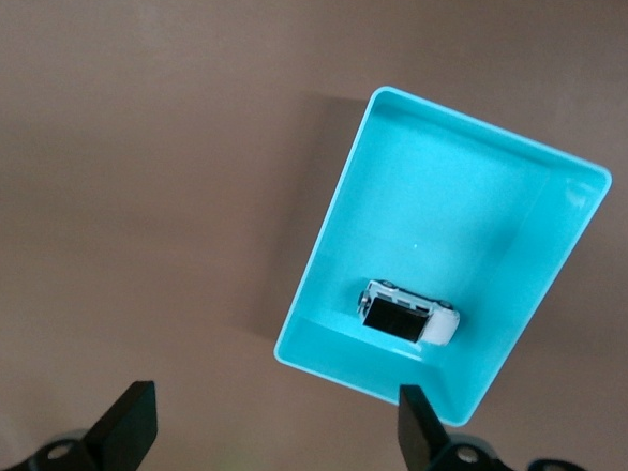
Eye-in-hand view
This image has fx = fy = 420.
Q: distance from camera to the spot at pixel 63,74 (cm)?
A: Around 46 centimetres.
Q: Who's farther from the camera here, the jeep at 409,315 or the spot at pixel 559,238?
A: The jeep at 409,315.
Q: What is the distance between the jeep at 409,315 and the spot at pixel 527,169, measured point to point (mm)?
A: Around 202 millimetres.
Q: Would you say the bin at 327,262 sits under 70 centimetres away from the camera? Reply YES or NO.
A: YES.
